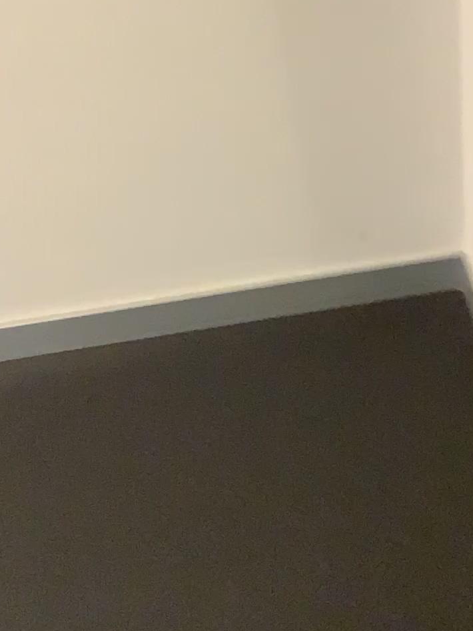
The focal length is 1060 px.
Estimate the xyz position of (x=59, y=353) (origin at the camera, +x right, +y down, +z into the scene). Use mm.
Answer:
(-300, 62, 1843)

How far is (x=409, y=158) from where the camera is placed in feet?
5.23

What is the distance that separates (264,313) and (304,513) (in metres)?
0.38

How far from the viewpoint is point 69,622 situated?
4.95ft

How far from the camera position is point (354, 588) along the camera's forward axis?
1466 mm

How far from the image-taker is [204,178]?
63.3 inches

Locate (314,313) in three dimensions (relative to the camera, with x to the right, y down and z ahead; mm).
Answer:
(133, -4, 1803)

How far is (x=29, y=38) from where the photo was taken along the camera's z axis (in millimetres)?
1415

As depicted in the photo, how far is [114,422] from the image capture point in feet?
5.69

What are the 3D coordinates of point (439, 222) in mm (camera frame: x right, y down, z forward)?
(328, -149, 1695)

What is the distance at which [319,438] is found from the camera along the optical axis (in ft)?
5.39

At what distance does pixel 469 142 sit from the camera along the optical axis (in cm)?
154

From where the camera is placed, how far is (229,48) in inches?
56.7
